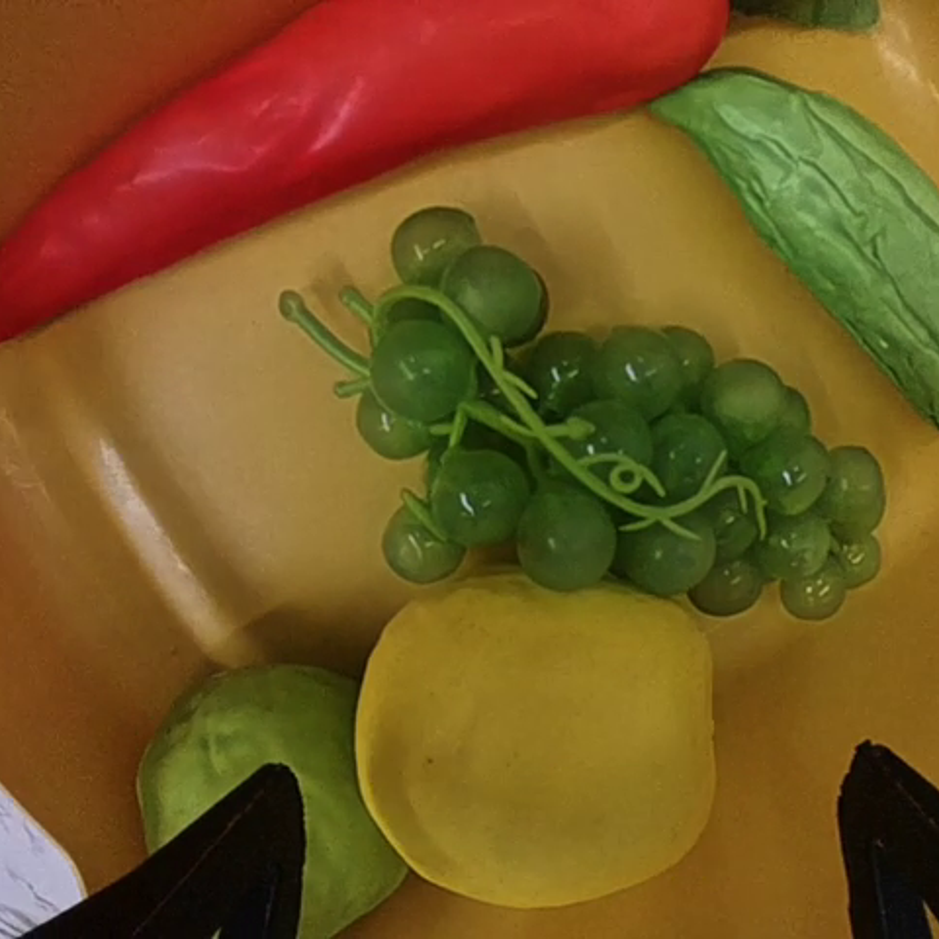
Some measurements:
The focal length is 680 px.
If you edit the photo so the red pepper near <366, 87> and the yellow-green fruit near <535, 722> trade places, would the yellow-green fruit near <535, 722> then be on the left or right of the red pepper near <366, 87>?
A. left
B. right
A.
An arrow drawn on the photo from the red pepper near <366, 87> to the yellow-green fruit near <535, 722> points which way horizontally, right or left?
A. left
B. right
B.
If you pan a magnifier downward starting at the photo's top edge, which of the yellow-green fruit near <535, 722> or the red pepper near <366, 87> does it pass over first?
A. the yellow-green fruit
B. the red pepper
B.
